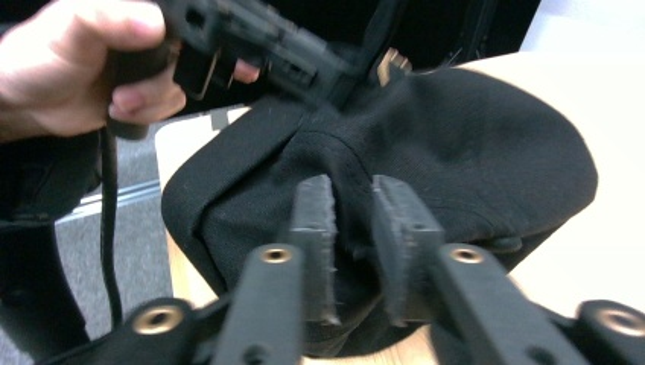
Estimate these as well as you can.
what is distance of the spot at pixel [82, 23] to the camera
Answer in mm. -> 145 millimeters.
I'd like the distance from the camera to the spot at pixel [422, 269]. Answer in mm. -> 72 millimeters.
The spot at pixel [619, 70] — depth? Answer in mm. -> 497 millimeters.
